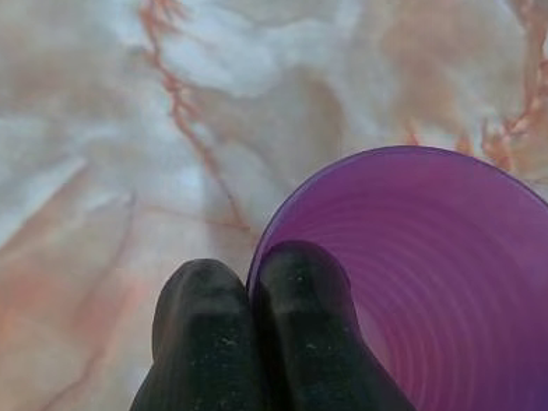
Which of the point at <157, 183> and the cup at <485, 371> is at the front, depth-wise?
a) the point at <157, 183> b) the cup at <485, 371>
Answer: b
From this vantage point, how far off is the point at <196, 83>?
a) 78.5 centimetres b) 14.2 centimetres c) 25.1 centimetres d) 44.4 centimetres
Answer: c
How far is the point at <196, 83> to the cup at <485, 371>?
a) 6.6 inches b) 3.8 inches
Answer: a
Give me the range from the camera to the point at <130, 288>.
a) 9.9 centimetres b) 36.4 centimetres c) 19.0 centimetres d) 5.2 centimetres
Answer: c
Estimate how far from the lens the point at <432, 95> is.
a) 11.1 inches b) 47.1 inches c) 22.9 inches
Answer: a
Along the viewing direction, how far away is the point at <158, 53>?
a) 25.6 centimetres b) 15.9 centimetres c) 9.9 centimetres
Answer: a
